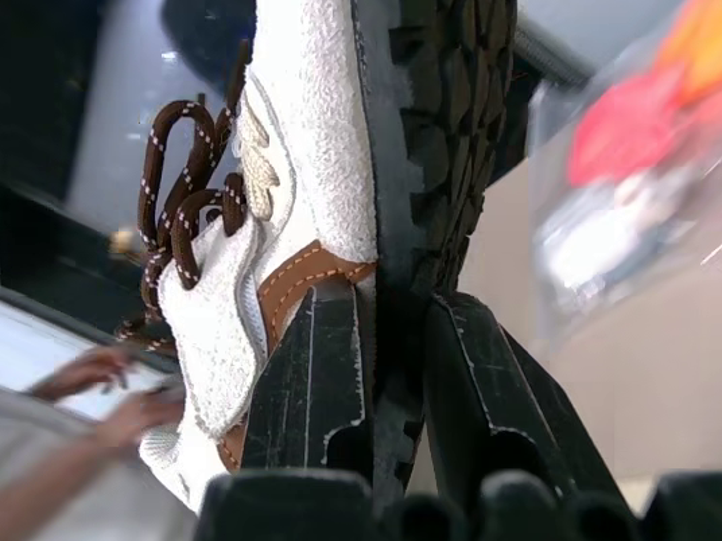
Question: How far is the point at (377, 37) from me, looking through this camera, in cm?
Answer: 8.4 centimeters.

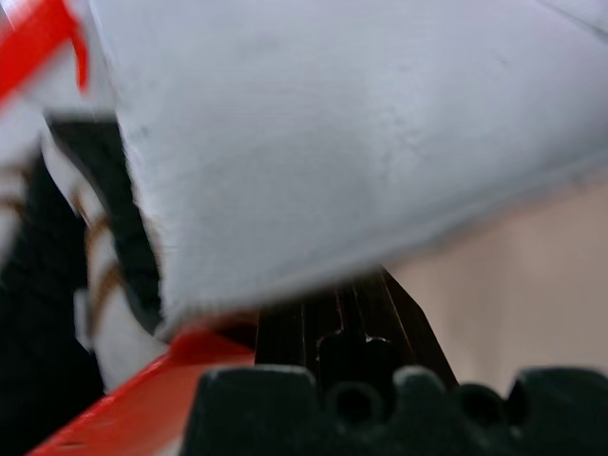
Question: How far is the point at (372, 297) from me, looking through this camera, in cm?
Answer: 7.3 centimeters.

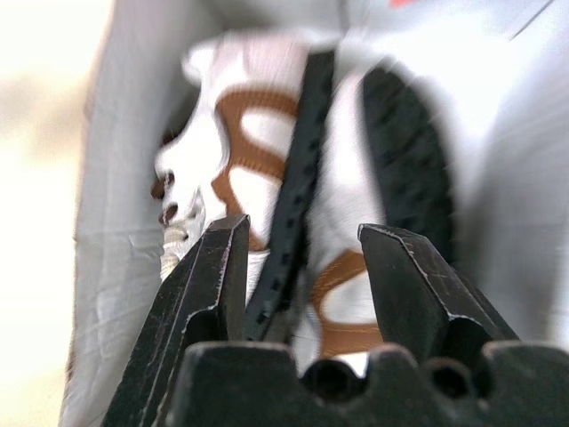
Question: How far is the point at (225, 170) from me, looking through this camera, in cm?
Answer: 13.0 centimeters.

